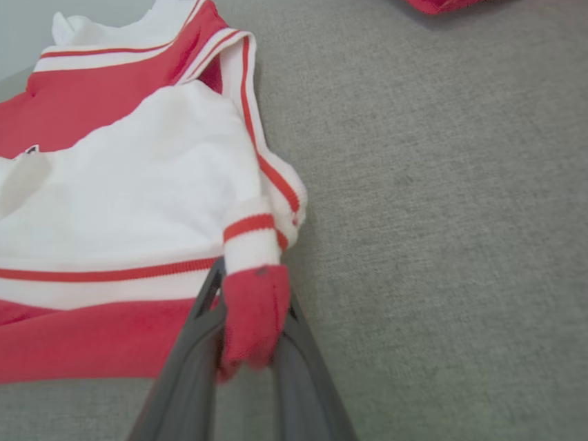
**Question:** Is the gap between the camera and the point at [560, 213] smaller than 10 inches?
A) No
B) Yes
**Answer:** B

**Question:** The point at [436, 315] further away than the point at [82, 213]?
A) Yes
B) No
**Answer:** B

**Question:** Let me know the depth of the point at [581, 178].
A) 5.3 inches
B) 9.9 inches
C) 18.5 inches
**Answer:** A

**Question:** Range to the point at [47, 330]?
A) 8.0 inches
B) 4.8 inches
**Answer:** B

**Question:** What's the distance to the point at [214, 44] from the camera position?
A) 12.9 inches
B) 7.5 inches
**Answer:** B

